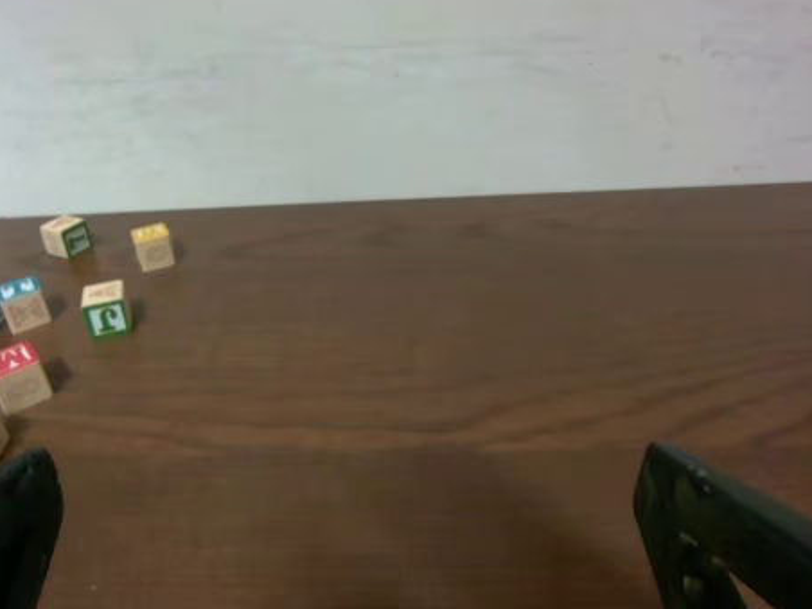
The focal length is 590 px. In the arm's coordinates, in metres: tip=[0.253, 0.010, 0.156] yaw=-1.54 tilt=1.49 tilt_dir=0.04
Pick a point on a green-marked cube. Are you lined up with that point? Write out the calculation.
Green-marked cube: at (103, 295)
Spot straight below the gripper: below the image
Gap right in the image ≈ -0.184 m
Gap up in the image ≈ 0.297 m
Image right, in the arm's axes = (cos(yaw), sin(yaw)) = (cos(-1.54), sin(-1.54)) = (0.031, -1.000)
Image up, in the arm's axes = (-sin(yaw), cos(yaw)) = (1.000, 0.031)
Move = gap right × image right + gap up × image up = -0.184 × (0.031, -1.000) + 0.297 × (1.000, 0.031) = (0.291, 0.193) m
Target = tip + move = (0.253, 0.010) + (0.291, 0.193) = (0.544, 0.203) m
Length of the move = √(0.291² + 0.193²) = 0.349 m
Lined up (within 0.02 m)? 0.349 ≥ 0.02, so no
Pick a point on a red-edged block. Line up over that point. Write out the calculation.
Red-edged block: at (11, 367)
Spot straight below the gripper: below the image
Gap right in the image ≈ -0.213 m
Gap up in the image ≈ 0.218 m
Image right, in the arm's axes = (cos(yaw), sin(yaw)) = (cos(-1.54), sin(-1.54)) = (0.031, -1.000)
Image up, in the arm's axes = (-sin(yaw), cos(yaw)) = (1.000, 0.031)
Move = gap right × image right + gap up × image up = -0.213 × (0.031, -1.000) + 0.218 × (1.000, 0.031) = (0.211, 0.220) m
Target = tip + move = (0.253, 0.010) + (0.211, 0.220) = (0.464, 0.230) m
Length of the move = √(0.211² + 0.220²) = 0.305 m
Lined up before the move (within 0.02 m)? 0.305 ≥ 0.02, so no
